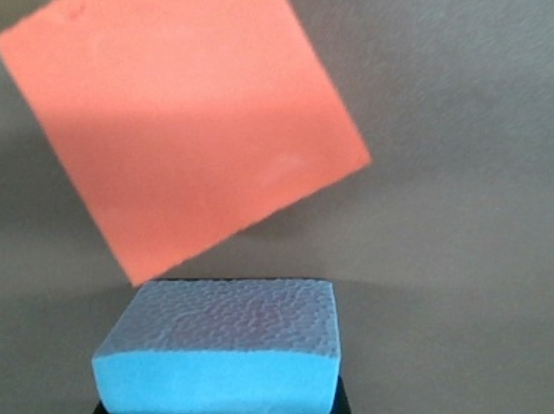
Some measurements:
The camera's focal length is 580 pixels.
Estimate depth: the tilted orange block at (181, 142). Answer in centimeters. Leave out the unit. 12.0
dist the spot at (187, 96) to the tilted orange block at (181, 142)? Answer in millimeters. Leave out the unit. 10
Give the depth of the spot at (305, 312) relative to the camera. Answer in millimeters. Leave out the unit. 153
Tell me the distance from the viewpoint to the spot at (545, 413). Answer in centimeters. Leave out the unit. 19.4
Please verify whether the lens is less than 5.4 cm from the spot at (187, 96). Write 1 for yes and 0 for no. 0
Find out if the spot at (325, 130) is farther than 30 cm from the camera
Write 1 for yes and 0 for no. 0
